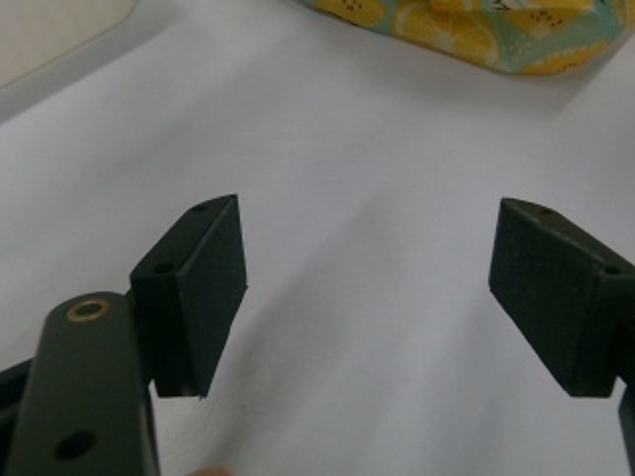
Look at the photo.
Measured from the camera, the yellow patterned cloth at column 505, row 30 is 7.4 inches away.
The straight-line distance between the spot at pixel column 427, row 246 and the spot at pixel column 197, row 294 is 3.9 inches.
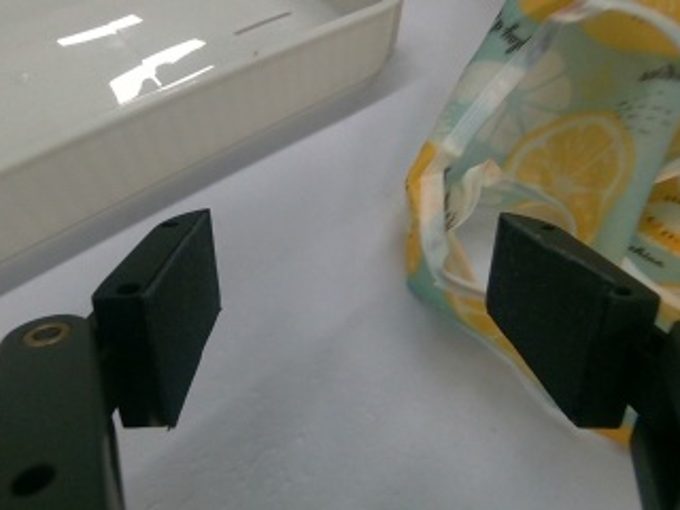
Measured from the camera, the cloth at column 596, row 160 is 5.9 inches away.
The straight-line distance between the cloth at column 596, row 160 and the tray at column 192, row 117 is 5.5 inches.
